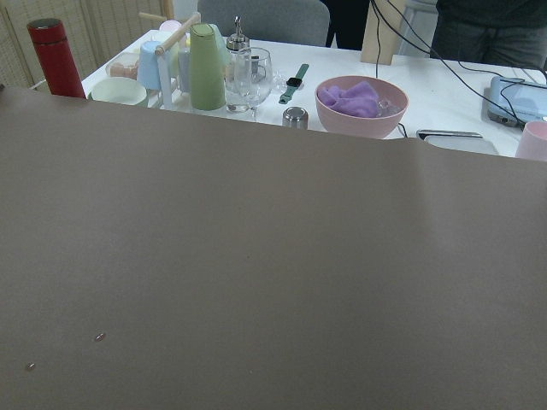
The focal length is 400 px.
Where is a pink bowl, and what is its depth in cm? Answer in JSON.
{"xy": [338, 123], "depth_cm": 78.4}
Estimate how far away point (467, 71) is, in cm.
119.0
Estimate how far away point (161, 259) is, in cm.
49.0
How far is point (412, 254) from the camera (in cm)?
50.8
